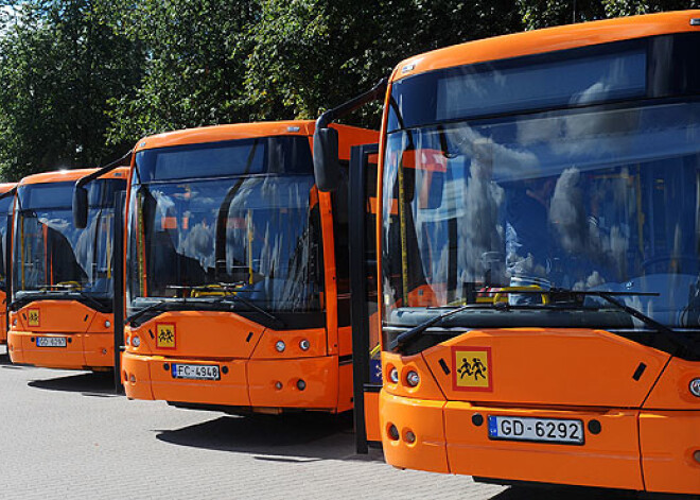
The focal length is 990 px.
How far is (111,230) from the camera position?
1275 centimetres

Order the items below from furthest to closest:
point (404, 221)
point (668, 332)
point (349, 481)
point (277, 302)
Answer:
point (277, 302) > point (349, 481) > point (404, 221) > point (668, 332)

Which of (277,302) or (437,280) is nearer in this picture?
(437,280)

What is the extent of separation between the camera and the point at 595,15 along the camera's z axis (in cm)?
1464

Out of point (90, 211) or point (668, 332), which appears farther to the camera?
point (90, 211)

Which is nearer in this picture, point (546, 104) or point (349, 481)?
point (546, 104)

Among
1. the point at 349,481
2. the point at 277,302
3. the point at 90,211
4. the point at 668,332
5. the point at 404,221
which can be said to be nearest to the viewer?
the point at 668,332

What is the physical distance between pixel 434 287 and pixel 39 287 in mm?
8652

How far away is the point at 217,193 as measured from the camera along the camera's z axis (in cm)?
909

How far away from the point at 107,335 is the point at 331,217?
16.2 feet

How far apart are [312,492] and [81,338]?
21.1 feet

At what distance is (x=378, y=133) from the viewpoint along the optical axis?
32.8 ft

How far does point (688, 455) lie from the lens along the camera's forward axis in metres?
5.06

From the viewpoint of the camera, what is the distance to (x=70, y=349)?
12789 mm

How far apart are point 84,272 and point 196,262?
166 inches

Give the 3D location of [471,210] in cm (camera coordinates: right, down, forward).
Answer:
(71, -23, 580)

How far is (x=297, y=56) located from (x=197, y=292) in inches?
426

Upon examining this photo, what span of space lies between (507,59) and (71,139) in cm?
3023

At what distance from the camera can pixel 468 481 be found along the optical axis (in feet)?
24.5

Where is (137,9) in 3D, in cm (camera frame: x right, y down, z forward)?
(-584, -661, 2714)

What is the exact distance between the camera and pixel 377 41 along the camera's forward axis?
17.6 metres

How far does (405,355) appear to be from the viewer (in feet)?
19.7

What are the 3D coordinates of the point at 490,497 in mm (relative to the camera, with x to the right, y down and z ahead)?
(986, 1734, 6934)
